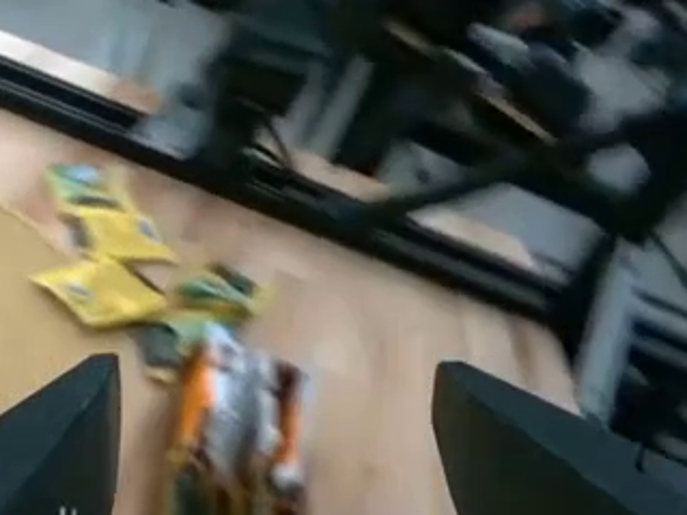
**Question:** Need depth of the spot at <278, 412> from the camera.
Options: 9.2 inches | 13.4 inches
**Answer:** 13.4 inches

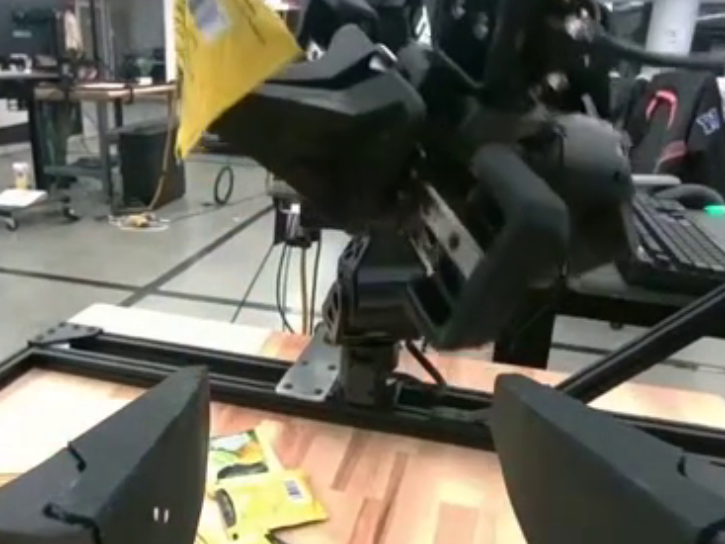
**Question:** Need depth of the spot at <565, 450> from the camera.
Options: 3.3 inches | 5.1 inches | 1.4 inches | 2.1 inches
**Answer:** 3.3 inches

